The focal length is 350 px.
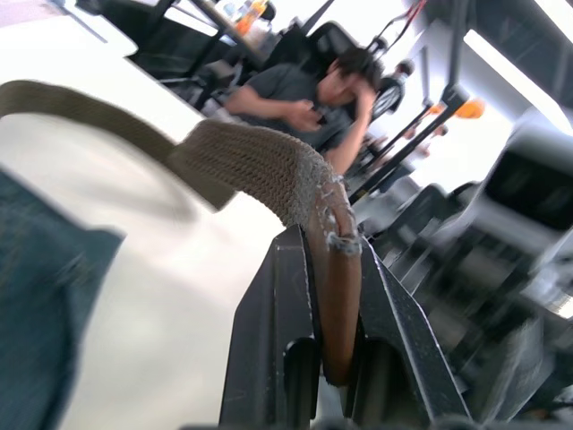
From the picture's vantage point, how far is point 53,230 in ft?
0.720

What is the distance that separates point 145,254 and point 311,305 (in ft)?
0.791

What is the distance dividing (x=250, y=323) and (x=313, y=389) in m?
0.016

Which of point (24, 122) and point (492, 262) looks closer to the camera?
point (492, 262)

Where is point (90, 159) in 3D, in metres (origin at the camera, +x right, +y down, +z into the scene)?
(-0.169, -0.047, 0.306)

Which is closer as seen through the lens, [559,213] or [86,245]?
[559,213]

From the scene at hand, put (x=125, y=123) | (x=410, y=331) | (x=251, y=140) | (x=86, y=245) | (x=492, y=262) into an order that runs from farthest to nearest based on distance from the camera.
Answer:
1. (x=125, y=123)
2. (x=86, y=245)
3. (x=492, y=262)
4. (x=251, y=140)
5. (x=410, y=331)

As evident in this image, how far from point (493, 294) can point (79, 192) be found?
0.915ft

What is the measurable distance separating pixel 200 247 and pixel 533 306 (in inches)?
10.18

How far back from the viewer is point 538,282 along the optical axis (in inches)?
6.00

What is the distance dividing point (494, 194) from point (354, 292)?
136 millimetres

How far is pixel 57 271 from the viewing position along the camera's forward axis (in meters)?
0.202

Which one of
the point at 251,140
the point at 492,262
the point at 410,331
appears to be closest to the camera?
the point at 410,331

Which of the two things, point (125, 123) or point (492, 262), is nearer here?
point (492, 262)

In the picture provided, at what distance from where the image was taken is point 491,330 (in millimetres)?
155

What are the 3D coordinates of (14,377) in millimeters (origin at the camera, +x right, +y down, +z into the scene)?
(-121, 73, 157)

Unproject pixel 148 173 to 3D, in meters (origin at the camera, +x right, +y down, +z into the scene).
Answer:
(-0.137, -0.040, 0.351)

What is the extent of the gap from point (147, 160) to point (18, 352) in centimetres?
23.4

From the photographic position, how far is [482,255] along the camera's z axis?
164 millimetres

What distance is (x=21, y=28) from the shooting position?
38.7 cm

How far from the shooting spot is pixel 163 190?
1.146 feet

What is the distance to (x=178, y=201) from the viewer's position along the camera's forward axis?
0.354 m

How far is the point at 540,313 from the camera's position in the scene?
148 millimetres
